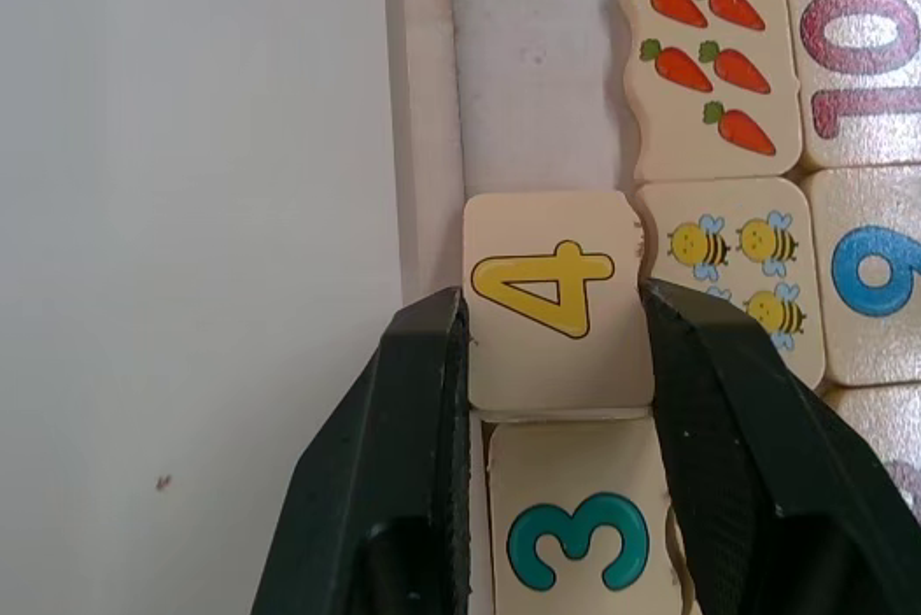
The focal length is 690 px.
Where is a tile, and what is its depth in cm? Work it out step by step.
Pixel: (904, 314)
Opposite edges: (884, 168), (911, 379)
Apparent span = sqrt((911 - 884)**2 + (379 - 168)**2) = 213 px
Actual span ~ 3.5 cm
Distance from the camera = focal length * actual span / apparent span = 690 * 3.5 / 213 = 11.3 cm
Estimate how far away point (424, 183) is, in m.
0.11
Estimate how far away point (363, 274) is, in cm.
11.3
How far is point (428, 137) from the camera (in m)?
0.11
